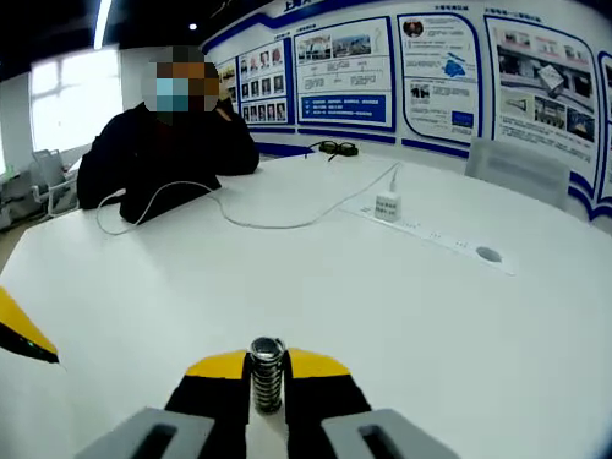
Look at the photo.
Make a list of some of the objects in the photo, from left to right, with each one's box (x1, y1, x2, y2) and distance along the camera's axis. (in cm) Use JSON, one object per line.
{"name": "black glasses", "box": [307, 141, 359, 162], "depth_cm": 92.7}
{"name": "white power strip", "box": [341, 196, 515, 275], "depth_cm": 25.3}
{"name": "white power adapter", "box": [375, 164, 401, 223], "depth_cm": 34.7}

